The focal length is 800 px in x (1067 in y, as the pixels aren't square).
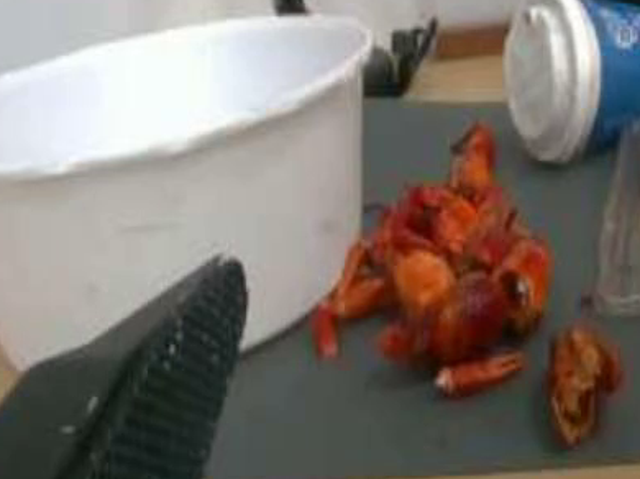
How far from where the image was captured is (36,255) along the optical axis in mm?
364

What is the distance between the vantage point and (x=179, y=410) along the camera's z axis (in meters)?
0.11

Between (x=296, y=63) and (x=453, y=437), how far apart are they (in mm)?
248

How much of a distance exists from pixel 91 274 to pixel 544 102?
267mm

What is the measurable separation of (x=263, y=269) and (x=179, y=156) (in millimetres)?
60

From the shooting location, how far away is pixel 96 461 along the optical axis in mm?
90

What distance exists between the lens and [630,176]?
1.407 ft

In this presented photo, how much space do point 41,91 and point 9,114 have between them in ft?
0.08

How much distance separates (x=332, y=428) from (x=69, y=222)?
12.2 cm

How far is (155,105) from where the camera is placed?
533mm

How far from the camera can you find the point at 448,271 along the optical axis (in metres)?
0.36

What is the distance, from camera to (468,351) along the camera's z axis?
0.33 m

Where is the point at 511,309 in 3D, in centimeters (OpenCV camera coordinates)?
(8.2, 2.3, 33.9)

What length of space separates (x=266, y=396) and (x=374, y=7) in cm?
55.2

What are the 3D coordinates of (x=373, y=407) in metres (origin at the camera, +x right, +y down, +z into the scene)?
(0.023, 0.051, 0.334)

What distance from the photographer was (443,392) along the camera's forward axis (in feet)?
1.08

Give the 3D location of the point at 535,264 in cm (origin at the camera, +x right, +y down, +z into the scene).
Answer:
(9.5, 0.9, 34.5)

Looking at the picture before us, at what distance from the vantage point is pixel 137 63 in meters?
0.53
